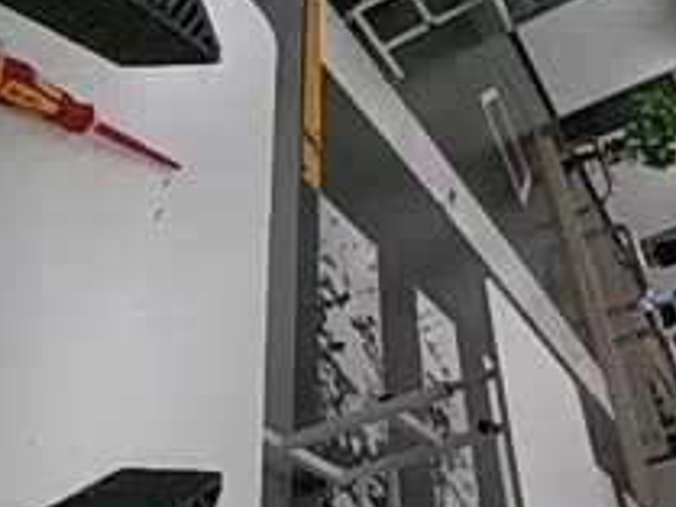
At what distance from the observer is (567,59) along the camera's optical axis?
8.616 metres

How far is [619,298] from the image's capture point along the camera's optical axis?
25.666ft

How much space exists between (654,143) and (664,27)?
57.56 inches

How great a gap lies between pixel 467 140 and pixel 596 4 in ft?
14.715

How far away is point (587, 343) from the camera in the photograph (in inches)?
249.62

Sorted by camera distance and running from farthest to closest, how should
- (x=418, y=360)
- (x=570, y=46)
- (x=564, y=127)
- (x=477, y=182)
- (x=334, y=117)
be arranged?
1. (x=564, y=127)
2. (x=570, y=46)
3. (x=477, y=182)
4. (x=334, y=117)
5. (x=418, y=360)

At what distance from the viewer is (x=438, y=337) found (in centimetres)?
309.6

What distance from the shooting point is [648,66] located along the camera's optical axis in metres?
8.498

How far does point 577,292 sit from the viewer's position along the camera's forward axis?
674.7 centimetres

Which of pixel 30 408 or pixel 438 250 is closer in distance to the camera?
pixel 30 408

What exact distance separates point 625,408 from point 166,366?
635.5cm

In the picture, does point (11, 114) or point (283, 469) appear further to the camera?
point (283, 469)

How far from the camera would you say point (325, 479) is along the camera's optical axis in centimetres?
189.6

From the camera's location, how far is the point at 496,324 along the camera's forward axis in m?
1.362

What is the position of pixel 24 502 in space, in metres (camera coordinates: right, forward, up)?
(-0.169, 0.427, -0.138)

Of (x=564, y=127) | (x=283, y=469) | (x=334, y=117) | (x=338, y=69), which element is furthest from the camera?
(x=564, y=127)

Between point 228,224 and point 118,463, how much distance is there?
270 mm

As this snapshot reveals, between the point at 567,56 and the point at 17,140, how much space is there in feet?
29.529

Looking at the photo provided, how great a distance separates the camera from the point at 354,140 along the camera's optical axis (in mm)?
3156

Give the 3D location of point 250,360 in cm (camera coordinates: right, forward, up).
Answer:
(-7.4, 65.1, -9.5)

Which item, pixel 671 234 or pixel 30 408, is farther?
pixel 671 234

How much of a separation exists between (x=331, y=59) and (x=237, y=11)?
8.217 feet

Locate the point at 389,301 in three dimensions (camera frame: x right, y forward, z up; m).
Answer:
(0.213, 2.788, -0.192)
